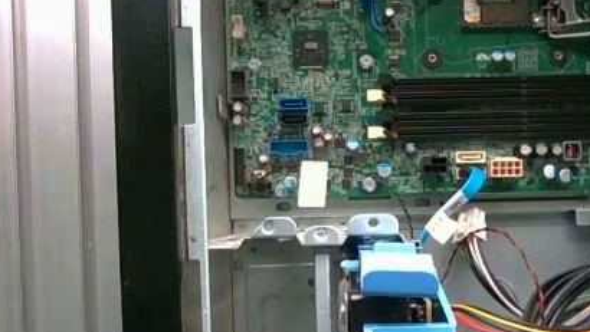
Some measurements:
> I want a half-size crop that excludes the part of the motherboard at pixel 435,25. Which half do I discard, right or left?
right
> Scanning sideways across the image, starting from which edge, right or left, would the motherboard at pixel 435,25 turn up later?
left
